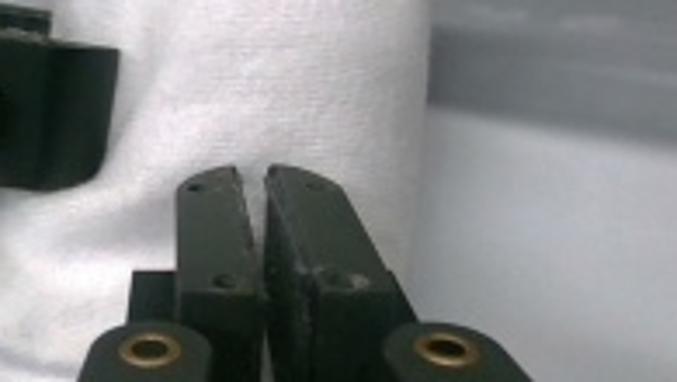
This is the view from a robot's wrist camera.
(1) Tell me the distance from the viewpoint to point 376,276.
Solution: approx. 79 mm
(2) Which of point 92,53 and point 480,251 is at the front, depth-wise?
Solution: point 92,53
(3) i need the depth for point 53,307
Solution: approx. 102 mm
